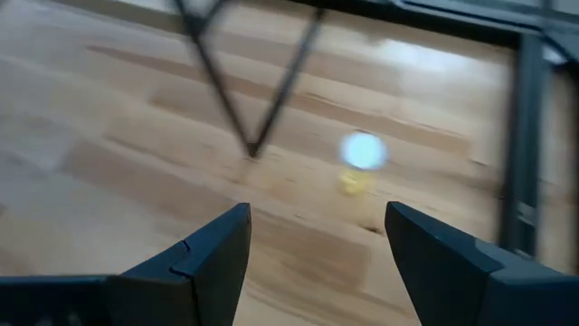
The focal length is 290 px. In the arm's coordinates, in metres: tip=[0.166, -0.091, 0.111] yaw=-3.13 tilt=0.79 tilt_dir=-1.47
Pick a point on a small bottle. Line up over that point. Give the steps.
Small bottle: at (363, 149)
Spot straight below the gripper: (324, 257)
Error right in the image ≈ 0.029 m
Error up in the image ≈ 0.062 m
Image right, in the arm's axes = (cos(yaw), sin(yaw)) = (cos(-3.13), sin(-3.13)) = (-1.000, -0.012)
Image up, in the arm's axes = (-sin(yaw), cos(yaw)) = (0.012, -1.000)
Move = error right × image right + error up × image up = 0.029 × (-1.000, -0.012) + 0.062 × (0.012, -1.000) = (-0.028, -0.062) m
New position = tip + move = (0.166, -0.091) + (-0.028, -0.062) = (0.138, -0.153) m
Length of the move = √((-0.028)² + (-0.062)²) = 0.068 m
Lined up to begin with (within 0.02 m)? 0.068 ≥ 0.02, so no
